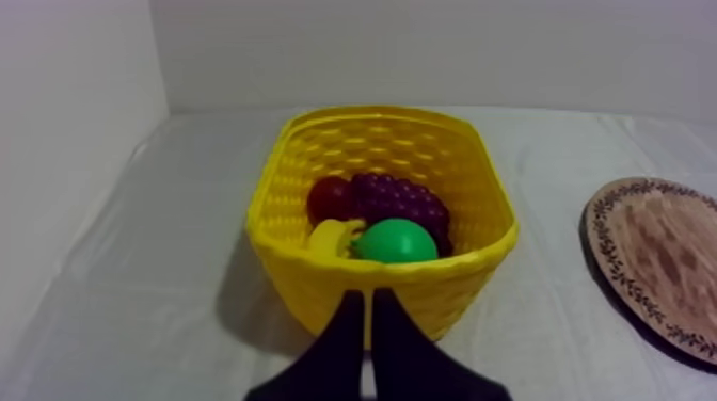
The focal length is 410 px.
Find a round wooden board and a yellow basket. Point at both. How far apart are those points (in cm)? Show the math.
Round wooden board: pixel (648, 223), depth ≈ 40.1 cm
Yellow basket: pixel (414, 144), depth ≈ 42.4 cm
Offset across the image ≈ 29.8 cm
Depth offset = 42.4 - 40.1 = 2.3 cm
Total distance = sqrt(offset across the image^2 + depth offset^2) = sqrt(29.8^2 + 2.3^2) = 29.9 cm
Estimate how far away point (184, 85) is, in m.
0.672
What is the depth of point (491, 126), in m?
0.605
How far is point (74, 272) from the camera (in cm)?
38.4
